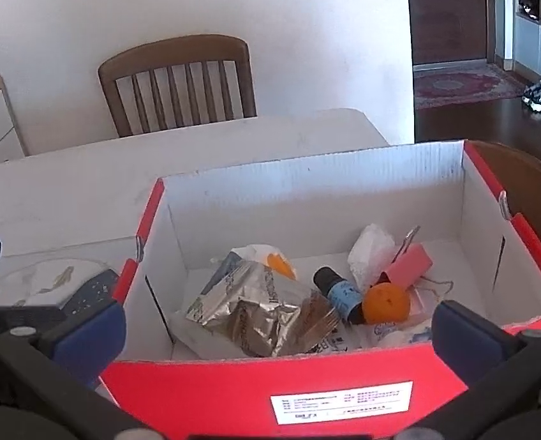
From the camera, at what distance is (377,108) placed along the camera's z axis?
1387mm

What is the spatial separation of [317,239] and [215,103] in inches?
37.44

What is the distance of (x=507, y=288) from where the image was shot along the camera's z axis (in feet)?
1.00

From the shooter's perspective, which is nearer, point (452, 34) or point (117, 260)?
point (117, 260)

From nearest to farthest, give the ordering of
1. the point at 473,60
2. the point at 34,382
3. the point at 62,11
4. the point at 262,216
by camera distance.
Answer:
the point at 34,382, the point at 262,216, the point at 62,11, the point at 473,60

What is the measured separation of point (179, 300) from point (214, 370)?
18.7 cm

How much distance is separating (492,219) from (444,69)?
2788 mm

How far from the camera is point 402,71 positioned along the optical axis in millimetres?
1328

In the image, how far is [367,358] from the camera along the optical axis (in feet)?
0.72

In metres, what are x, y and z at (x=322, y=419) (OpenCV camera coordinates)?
(0.029, 0.116, 0.258)

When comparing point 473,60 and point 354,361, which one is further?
point 473,60

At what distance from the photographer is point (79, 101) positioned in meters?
1.31

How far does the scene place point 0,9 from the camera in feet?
3.68

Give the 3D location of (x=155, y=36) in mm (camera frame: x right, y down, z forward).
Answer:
(-321, -506, 1222)

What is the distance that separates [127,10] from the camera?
3.852 feet

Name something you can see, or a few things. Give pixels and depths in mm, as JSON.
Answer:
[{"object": "blue patterned mat", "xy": [55, 280], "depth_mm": 469}, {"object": "small blue-labelled bottle", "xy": [339, 294], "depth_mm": 364}, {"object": "pink clip", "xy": [409, 264], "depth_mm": 375}]

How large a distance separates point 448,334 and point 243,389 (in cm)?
15.7

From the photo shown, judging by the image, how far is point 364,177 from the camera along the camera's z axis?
39.4 centimetres
